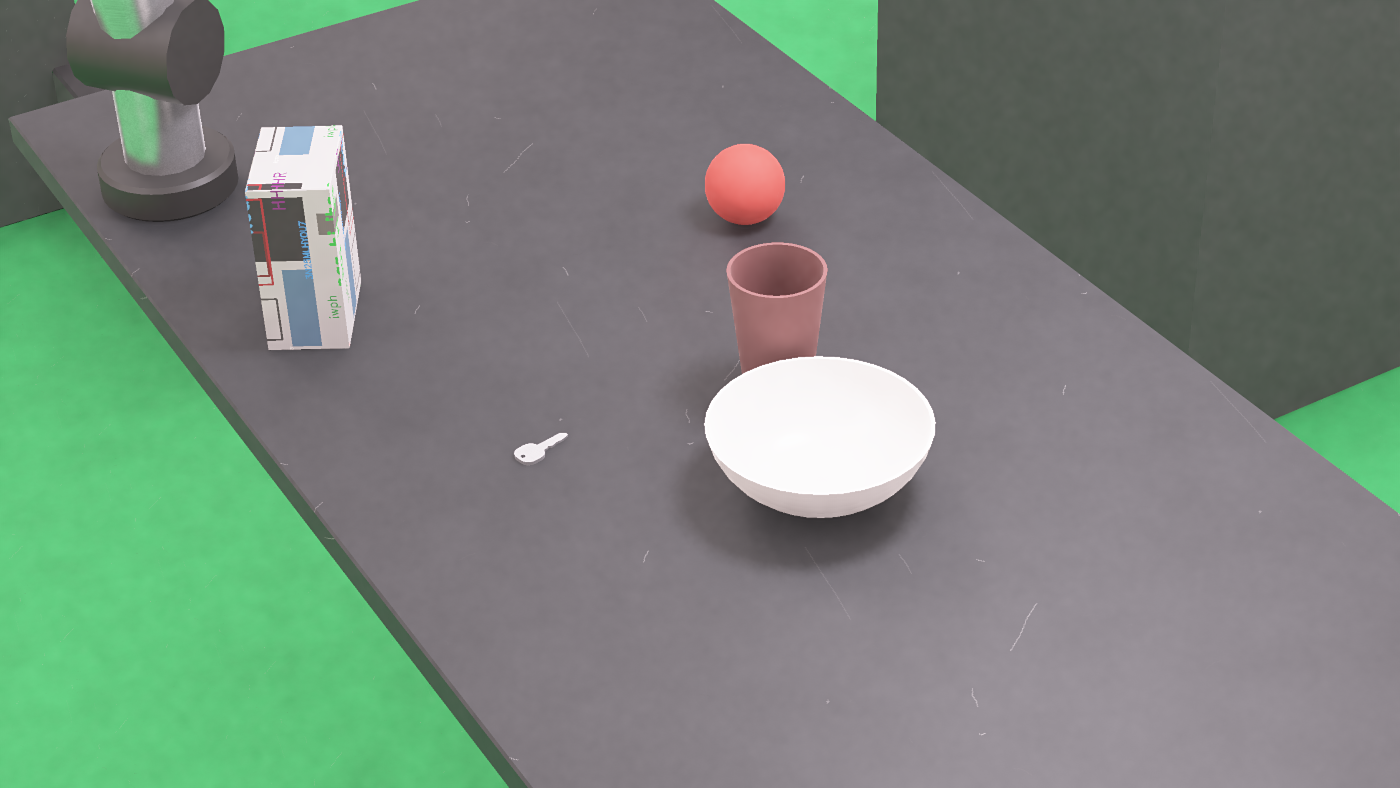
**Is the distance from the camera to the cup at x=776, y=302 greater than the distance to point x=74, y=177?**
no

**What's the camera's distance to the ball at x=744, y=184 in meters? Round it.**
2.2

**From the camera, how far is the bowl at x=819, y=434 in meters? Round it.**
2.0

**Could you estimate how far the box at x=304, y=237 is from the camera in meters? Round it.**
2.1

**What is the true 3D distance from the box at x=304, y=237 to the ball at x=744, y=184 in meters? Round it.**
0.4

**Depth reading at point x=370, y=142 in meters? Round it.**
2.4

**From the bowl at x=819, y=434, how far is the cup at x=776, y=302 in meters? Round it.**
0.1

